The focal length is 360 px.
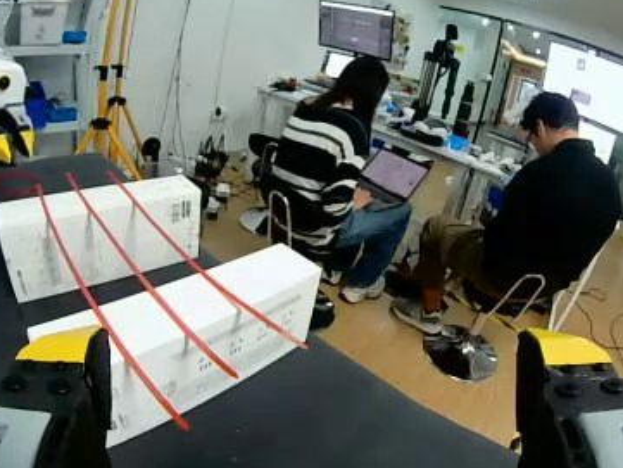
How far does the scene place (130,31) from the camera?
1.957m

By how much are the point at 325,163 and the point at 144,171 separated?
150.4 centimetres

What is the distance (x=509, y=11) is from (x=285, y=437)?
608.3 cm

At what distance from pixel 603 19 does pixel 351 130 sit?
15.482 feet

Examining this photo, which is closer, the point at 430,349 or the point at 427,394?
the point at 427,394

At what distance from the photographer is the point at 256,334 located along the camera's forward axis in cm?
33.3

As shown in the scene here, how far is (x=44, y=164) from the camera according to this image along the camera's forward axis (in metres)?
0.658

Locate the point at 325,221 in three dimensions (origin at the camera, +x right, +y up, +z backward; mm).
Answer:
(45, 39, -1179)

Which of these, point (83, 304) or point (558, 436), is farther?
point (83, 304)

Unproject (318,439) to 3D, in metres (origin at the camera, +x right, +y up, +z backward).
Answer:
(0.006, -0.199, -0.310)

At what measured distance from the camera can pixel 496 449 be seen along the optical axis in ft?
0.997

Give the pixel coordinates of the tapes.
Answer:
(125, 271)

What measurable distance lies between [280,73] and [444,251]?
2.546 meters

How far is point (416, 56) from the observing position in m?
4.910

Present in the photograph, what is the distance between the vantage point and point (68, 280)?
15.05 inches

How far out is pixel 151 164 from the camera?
80.53 inches

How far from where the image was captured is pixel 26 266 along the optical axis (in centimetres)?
33.2

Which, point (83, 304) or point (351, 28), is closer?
point (83, 304)
